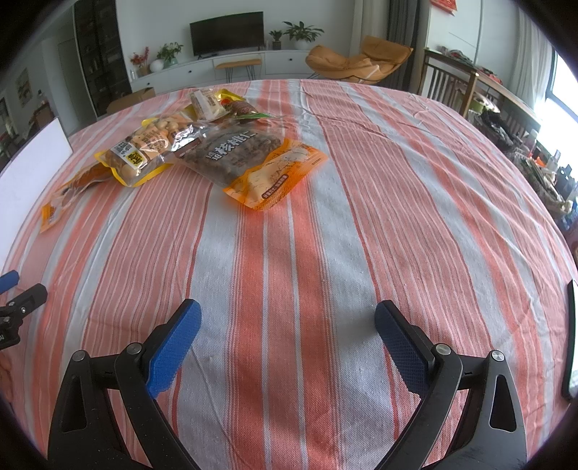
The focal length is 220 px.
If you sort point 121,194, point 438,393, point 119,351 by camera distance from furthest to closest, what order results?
point 121,194 → point 119,351 → point 438,393

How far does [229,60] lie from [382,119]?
2.717m

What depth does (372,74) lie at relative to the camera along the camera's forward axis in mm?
1295

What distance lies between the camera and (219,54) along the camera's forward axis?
1985 mm

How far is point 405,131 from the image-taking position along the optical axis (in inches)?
10.55

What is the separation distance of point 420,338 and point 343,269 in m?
0.071

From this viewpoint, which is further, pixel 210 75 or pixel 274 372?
pixel 210 75

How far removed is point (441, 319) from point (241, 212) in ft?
0.541

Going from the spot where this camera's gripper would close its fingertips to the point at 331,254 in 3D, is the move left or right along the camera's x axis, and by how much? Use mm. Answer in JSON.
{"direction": "right", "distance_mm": 29}

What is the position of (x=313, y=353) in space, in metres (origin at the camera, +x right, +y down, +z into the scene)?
(0.014, 0.060, 0.109)

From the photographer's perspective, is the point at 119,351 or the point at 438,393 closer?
the point at 438,393

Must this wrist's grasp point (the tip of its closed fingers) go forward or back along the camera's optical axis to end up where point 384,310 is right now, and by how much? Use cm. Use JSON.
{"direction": "back", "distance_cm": 2.6}

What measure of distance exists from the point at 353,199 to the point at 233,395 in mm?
165

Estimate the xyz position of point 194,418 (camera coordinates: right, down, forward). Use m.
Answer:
(-0.049, 0.094, 0.083)

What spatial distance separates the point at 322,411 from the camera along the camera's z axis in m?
0.089

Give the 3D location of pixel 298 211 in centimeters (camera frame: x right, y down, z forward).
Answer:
(0.9, -2.3, 16.9)

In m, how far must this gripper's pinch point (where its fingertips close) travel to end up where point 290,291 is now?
0.007

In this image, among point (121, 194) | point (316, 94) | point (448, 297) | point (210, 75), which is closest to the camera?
point (448, 297)

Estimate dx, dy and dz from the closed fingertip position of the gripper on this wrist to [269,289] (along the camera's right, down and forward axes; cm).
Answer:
(-1.1, -0.8, 0.2)

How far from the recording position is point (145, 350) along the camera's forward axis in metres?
0.066

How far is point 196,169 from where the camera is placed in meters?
0.192

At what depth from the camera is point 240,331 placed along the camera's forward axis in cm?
11.6

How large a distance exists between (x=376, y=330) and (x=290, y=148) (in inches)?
7.12

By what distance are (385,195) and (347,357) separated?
139mm

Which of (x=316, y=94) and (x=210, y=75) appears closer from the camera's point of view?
(x=316, y=94)

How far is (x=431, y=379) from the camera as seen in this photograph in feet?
0.179

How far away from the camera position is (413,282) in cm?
13.2
